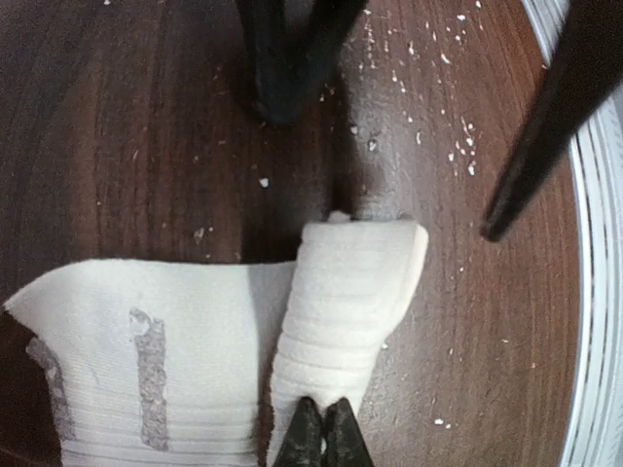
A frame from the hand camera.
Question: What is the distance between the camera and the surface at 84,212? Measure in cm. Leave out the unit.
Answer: 8.9

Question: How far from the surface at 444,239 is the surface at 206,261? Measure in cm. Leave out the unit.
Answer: 9.3

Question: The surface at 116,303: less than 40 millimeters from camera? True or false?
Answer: false

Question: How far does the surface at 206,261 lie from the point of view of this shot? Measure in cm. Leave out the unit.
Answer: 10.1

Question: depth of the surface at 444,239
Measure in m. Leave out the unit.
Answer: 0.131

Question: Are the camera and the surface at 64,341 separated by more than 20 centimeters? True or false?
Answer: false

